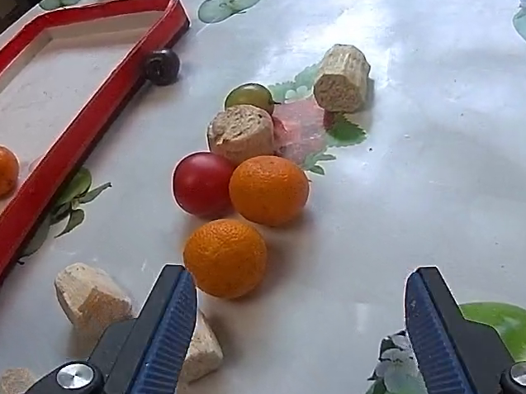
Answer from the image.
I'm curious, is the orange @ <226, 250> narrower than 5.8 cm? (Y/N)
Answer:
Y
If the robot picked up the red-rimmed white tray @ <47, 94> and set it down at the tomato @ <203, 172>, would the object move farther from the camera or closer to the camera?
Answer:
closer
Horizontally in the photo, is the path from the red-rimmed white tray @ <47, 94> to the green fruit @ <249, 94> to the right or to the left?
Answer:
right
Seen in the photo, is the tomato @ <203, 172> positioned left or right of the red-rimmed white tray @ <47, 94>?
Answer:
right
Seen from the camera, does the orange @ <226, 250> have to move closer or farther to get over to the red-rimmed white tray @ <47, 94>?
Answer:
farther
